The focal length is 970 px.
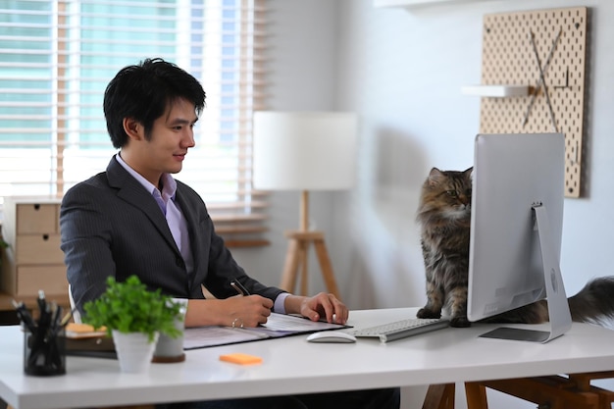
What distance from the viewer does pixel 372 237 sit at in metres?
4.79

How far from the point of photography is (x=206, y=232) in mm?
2799

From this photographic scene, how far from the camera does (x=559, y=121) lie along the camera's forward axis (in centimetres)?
345

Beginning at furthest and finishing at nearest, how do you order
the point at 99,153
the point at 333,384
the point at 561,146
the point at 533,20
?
1. the point at 99,153
2. the point at 533,20
3. the point at 561,146
4. the point at 333,384

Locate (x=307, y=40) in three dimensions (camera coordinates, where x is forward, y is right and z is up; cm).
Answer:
(501, 0, 85)

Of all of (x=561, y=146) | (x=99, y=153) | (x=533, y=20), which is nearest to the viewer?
(x=561, y=146)

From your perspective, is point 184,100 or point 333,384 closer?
point 333,384

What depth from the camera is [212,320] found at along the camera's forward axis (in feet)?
7.79

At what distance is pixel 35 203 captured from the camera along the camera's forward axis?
4.07 meters

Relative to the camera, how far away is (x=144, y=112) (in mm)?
2590

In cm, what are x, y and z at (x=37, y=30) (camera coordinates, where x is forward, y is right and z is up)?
(442, -123, 79)

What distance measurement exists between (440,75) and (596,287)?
1.64 metres

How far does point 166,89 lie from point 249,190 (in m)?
2.38

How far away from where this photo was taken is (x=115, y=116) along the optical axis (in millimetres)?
2645

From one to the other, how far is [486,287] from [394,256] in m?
2.32

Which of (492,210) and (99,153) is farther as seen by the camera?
(99,153)

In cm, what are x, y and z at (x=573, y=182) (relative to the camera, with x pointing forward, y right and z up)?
(340, 94, 8)

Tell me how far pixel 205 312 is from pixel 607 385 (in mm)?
1603

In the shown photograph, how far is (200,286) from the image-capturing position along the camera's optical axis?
274cm

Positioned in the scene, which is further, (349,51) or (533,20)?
(349,51)

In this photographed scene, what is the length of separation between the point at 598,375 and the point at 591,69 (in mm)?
1345

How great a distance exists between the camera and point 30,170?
14.5 ft

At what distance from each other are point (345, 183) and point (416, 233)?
0.45m
